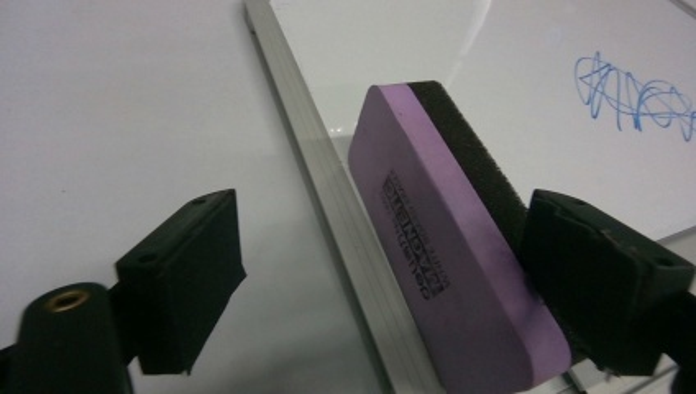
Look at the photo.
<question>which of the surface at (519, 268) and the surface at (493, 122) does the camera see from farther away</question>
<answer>surface at (493, 122)</answer>
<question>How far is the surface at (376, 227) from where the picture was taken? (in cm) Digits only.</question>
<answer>15.4</answer>
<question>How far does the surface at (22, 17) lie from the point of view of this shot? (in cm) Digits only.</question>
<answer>20.5</answer>
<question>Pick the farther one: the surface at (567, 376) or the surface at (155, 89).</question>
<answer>surface at (155, 89)</answer>
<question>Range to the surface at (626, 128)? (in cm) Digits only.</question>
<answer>23.4</answer>
